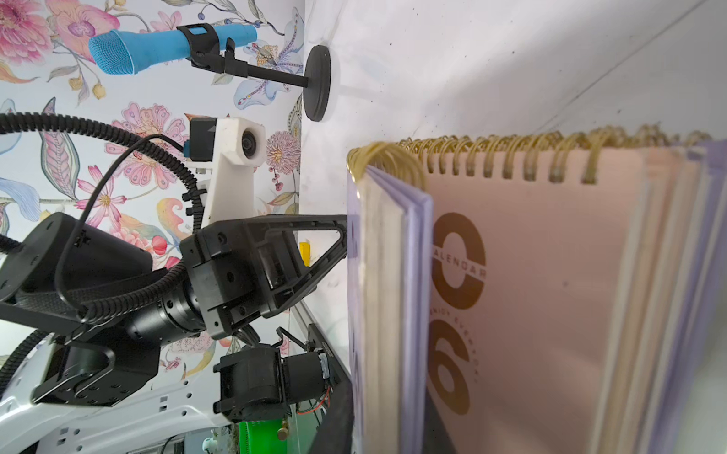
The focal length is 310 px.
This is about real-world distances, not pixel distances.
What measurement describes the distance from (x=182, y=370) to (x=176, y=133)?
48.3cm

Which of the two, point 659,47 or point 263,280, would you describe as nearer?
point 659,47

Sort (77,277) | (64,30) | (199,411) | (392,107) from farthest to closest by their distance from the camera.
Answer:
(64,30), (199,411), (392,107), (77,277)

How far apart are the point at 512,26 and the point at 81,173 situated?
2.423 feet

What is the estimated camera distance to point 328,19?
1.618 ft

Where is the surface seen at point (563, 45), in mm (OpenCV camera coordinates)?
(100, -84, 149)

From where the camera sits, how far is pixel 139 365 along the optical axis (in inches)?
9.36

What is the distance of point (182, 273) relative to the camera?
0.221m

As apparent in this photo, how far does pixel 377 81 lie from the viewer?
32.5 centimetres

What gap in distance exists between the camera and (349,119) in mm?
405

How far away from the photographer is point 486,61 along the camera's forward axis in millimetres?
193

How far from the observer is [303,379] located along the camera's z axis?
0.452m

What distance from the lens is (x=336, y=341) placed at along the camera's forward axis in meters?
0.457

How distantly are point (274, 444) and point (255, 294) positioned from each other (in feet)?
2.442

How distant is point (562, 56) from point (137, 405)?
507mm

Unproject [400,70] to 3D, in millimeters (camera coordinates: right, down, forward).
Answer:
(35, -135, 285)

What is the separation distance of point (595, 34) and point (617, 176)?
10.5cm

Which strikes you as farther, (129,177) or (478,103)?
(129,177)

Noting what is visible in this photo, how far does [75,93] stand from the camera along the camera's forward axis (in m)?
0.574

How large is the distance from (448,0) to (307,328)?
1.654ft

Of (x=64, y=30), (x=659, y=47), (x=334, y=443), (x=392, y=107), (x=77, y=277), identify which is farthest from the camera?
(x=64, y=30)

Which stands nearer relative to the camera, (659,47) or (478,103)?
(659,47)

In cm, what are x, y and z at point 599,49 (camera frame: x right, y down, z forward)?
(10.6, -7.4, 13.4)
